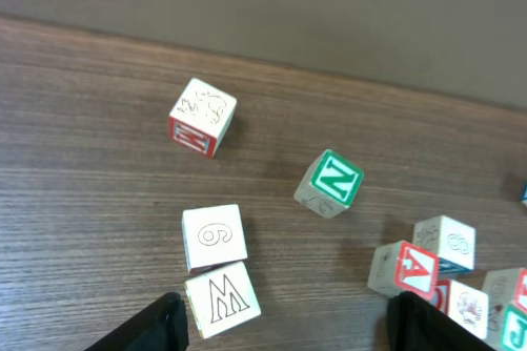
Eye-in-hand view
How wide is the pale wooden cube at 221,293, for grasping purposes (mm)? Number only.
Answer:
31
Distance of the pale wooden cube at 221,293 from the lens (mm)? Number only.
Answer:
173
